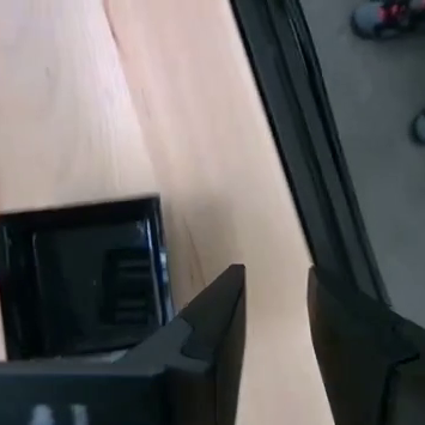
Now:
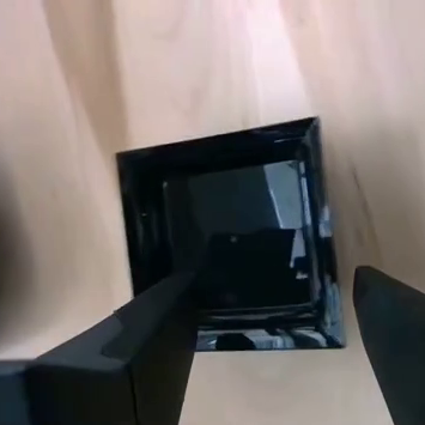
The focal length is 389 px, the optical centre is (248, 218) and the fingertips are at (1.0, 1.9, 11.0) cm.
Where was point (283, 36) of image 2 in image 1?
[134, 121]
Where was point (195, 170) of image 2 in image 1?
[61, 229]
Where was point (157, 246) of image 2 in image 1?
[26, 288]
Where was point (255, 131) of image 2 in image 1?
[111, 199]
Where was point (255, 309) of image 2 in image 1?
[115, 336]
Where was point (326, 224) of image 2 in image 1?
[166, 272]
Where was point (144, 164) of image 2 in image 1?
[16, 225]
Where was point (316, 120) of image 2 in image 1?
[158, 197]
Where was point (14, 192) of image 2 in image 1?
out of view
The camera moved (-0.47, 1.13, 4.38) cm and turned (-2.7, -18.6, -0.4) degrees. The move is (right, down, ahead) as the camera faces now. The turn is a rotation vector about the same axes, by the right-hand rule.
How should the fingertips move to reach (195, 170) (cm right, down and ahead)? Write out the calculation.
Match in image 1: (61, 229)
Lens distortion: small
Without the rotation = (61, 229) rotated by (2.7, 18.6, 0.4) degrees = (200, 210)
Shift in y = 210 - 170 = 40 px
Pixels from centre = 210 - 218 = -8 px
Depth = (focal length · move down - pixels from centre · move ahead) / shift = (389 · 1.13 - (-8) · 4.38) / 40 = (439.57 - (-35.04)) / 40 = 474.61 / 40 = 11.9 cm
Right of the camera = (x - centre x) · depth / focal length = (195 - 248) · 11.9 / 389 = -1.6 cm
Down from the camera = (y - centre y) · depth / focal length = (170 - 218) · 11.9 / 389 = -1.5 cm
From the fingertips = (right, down, depth) - fingertips = (-1.6, -1.5, 11.9) - (1.0, 1.9, 11.0) = (-2.6, -3.4, 0.9) cm
Between the fingers? no
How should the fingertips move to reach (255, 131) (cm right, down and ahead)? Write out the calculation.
Match in image 1: (111, 199)
Lens distortion: small
Without the rotation = (111, 199) rotated by (2.7, 18.6, 0.4) degrees = (243, 182)
Shift in y = 182 - 131 = 51 px
Pixels from centre = 182 - 218 = -36 px
Depth = (focal length · move down - pixels from centre · move ahead) / shift = (389 · 1.13 - (-36) · 4.38) / 51 = (439.57 - (-157.68)) / 51 = 597.25 / 51 = 11.7 cm
Right of the camera = (x - centre x) · depth / focal length = (255 - 248) · 11.7 / 389 = 0.2 cm
Down from the camera = (y - centre y) · depth / focal length = (131 - 218) · 11.7 / 389 = -2.6 cm
From the fingertips = (right, down, depth) - fingertips = (0.2, -2.6, 11.7) - (1.0, 1.9, 11.0) = (-0.8, -4.5, 0.7) cm
Between the fingers? no
